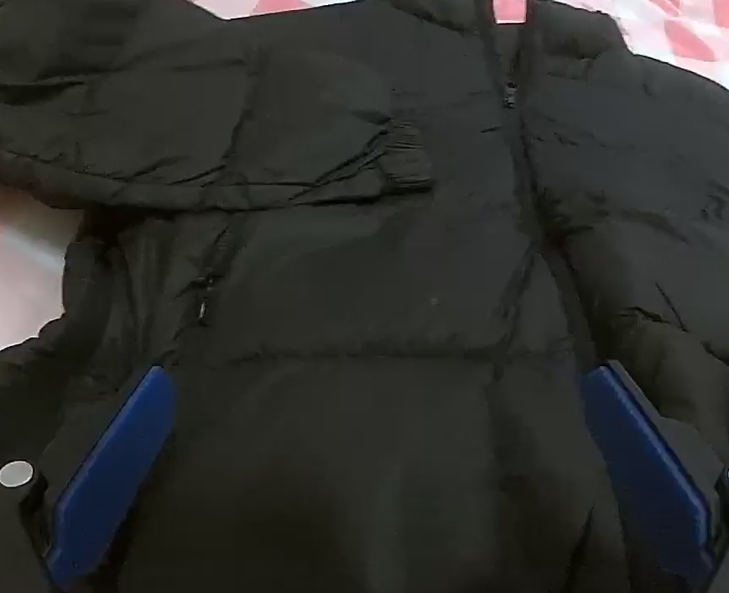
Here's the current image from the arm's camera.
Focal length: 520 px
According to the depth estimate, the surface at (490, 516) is 5.9 in from the camera.
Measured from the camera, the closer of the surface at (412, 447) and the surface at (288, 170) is the surface at (412, 447).
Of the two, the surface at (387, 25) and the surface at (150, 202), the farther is the surface at (387, 25).
